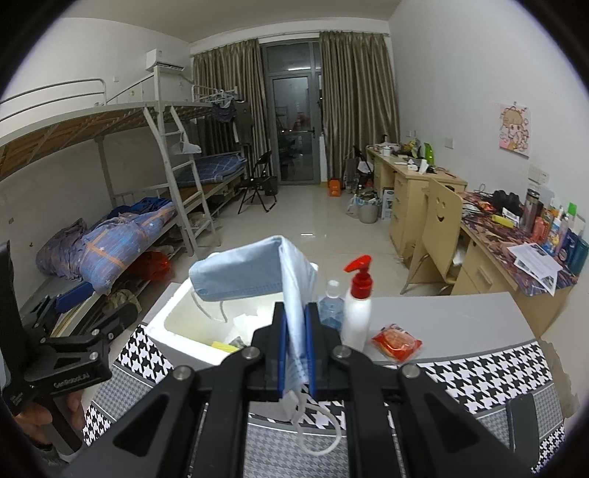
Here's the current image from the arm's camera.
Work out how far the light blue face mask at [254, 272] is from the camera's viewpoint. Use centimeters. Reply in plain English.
That's 16 centimetres.

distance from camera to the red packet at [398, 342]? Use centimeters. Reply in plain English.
The red packet at [398, 342] sits about 33 centimetres away.

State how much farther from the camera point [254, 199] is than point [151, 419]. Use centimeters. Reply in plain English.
Around 331 centimetres, I think.

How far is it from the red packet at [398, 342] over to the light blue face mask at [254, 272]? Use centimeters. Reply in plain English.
About 30 centimetres apart.

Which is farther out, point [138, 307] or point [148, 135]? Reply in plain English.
That would be point [148, 135].

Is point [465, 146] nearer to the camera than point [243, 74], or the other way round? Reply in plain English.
Point [465, 146], it seems.

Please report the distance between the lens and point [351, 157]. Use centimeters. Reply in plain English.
Its depth is about 317 centimetres.

